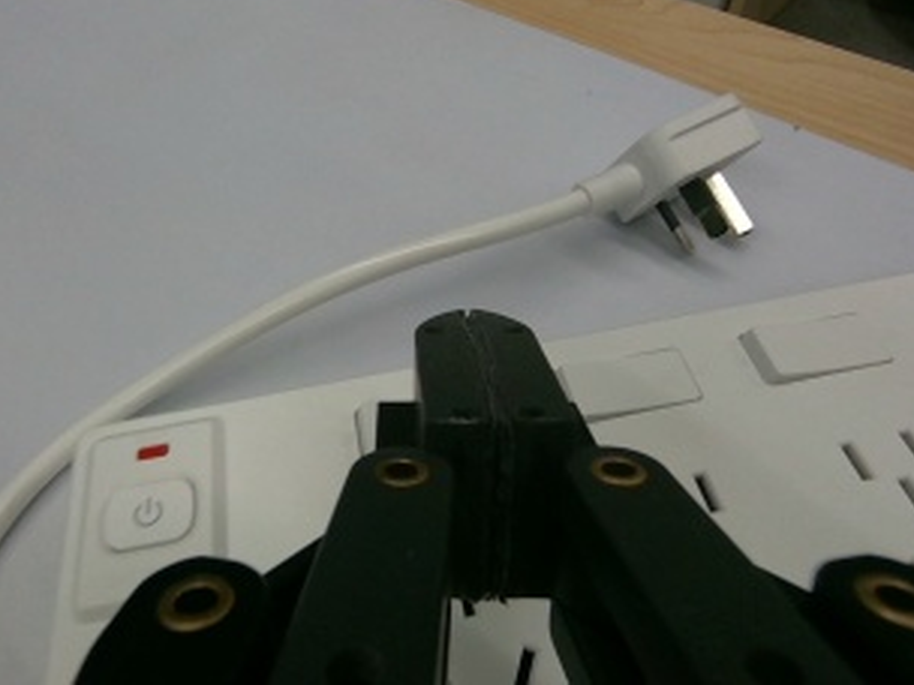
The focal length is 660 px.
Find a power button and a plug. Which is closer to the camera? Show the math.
Power button: pixel (148, 521), depth ~ 12.8 cm
Plug: pixel (665, 172), depth ~ 17.7 cm
Comparison: 12.8 < 17.7
Closer: power button
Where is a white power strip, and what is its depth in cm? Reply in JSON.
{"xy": [840, 407], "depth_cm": 13.6}
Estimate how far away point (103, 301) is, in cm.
20.0
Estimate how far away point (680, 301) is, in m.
0.187
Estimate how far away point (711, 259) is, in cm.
19.5
